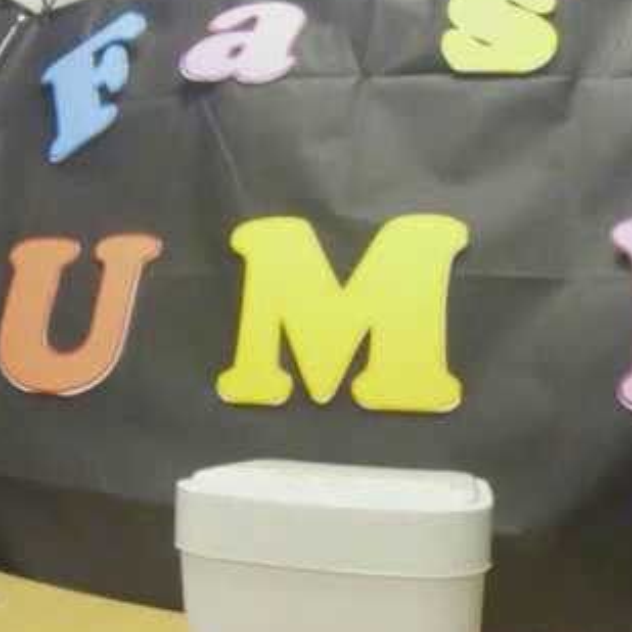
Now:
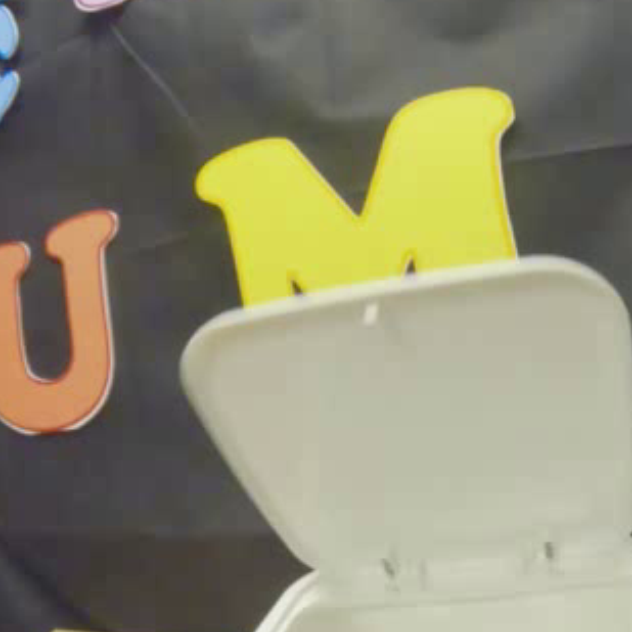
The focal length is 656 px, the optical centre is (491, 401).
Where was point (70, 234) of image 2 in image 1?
[118, 246]
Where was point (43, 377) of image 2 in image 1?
[55, 349]
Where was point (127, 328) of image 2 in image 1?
[140, 330]
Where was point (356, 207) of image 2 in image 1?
[341, 283]
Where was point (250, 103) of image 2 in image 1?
[288, 187]
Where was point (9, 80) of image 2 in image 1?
[107, 110]
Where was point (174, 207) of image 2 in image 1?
[208, 249]
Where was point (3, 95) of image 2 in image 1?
[98, 120]
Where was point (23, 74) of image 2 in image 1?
[120, 109]
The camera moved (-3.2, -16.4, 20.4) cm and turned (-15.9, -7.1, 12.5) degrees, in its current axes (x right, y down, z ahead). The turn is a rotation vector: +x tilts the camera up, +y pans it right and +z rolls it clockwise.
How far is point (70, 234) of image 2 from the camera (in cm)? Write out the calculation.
Match in image 1: (118, 246)
Lens distortion: too large to triangulate
Depth ≈ 66.5 cm
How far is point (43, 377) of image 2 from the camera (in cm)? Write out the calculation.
Match in image 1: (55, 349)
Lens distortion: too large to triangulate
Depth ≈ 70.7 cm
